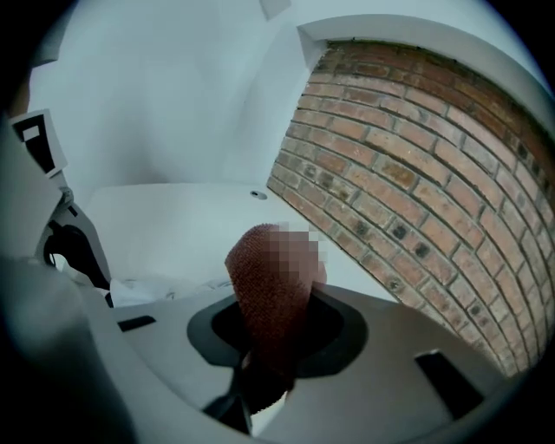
line length the point at column 229, row 135 to the cloth at column 269, row 295 - 48.5 cm.
camera depth of the point at column 231, row 114 - 35.3 cm.
depth of the point at column 229, row 135 - 39.2 cm.
the point at column 300, row 135 → the point at column 354, row 206 length - 32.4 cm.
farther-by the point at column 207, row 154 vs the cloth at column 269, row 295 - 32.0 cm.
